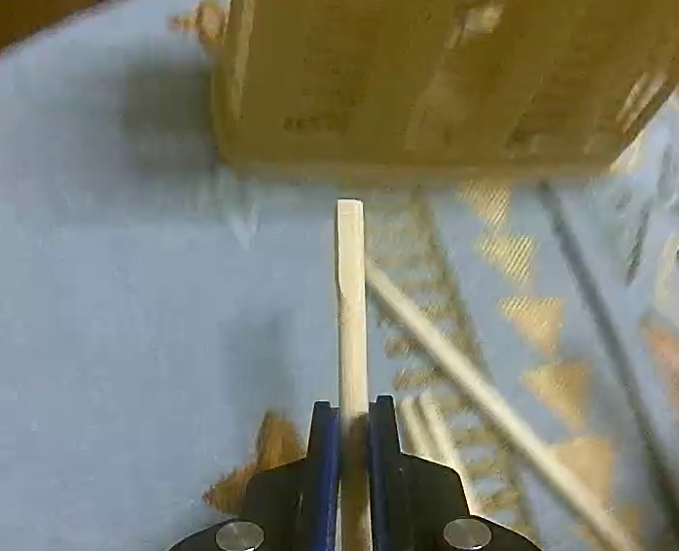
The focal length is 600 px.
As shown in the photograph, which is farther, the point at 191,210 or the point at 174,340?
the point at 191,210

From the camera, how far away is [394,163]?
21.8 centimetres

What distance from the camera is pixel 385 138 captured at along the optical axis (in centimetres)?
20.5

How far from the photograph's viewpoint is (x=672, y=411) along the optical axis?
7.76 inches

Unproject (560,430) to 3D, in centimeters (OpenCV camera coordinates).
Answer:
(7.2, 5.1, 18.2)

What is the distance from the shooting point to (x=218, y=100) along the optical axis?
220mm

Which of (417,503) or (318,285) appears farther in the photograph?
(318,285)

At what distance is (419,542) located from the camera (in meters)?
0.08

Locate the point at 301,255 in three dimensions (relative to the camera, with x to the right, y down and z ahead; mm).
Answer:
(-13, -7, 196)

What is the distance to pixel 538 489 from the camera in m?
0.17

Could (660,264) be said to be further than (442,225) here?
Yes

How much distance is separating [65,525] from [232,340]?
2.85 inches

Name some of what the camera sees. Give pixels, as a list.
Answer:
- pale chopstick (350, 300)

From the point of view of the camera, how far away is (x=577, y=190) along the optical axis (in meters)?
0.25

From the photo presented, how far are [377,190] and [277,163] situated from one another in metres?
0.04

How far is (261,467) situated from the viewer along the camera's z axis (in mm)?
156

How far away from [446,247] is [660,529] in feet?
0.42

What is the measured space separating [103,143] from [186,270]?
0.06 m
